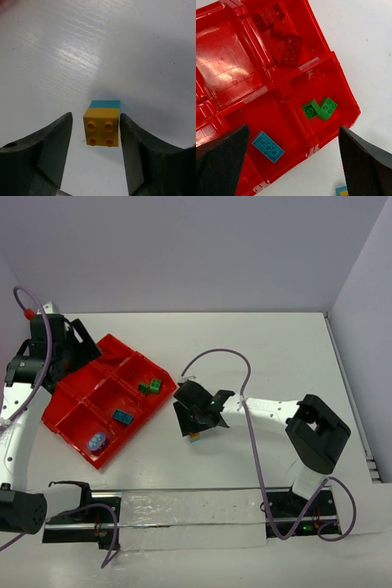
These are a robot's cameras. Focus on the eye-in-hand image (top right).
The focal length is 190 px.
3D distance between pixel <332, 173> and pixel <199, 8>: 44.1 centimeters.
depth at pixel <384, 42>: 50.4 centimeters.
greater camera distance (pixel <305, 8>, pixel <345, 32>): Pixel <345, 32>.
